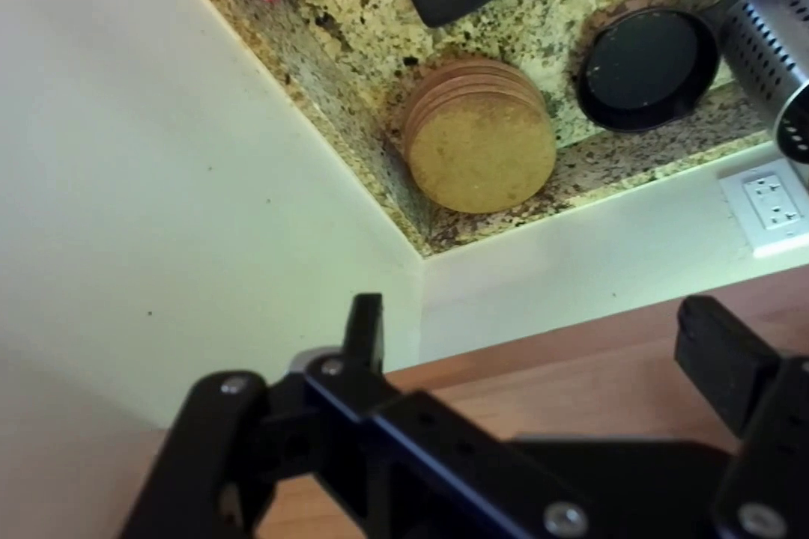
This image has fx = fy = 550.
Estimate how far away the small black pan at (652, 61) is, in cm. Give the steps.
Real size ≈ 15.5 cm
Opposite edges: (592, 42), (703, 96)
Size in the image = √((703 − 592)² + (96 − 42)²) = 123 px
Depth = focal length × real size ÷ size in the image = 550 × 15.5 ÷ 123 = 69.3 cm
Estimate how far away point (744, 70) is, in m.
0.58
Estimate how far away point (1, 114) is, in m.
0.32
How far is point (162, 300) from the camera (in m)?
0.39
